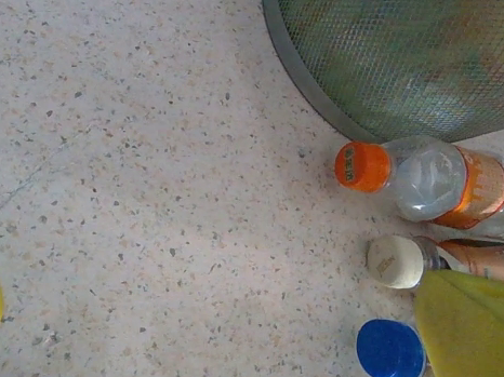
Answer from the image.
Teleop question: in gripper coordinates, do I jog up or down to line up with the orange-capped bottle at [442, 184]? down
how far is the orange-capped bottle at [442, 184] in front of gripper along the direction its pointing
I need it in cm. 15.3 cm
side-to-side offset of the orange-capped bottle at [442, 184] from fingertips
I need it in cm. 14.6 cm to the right
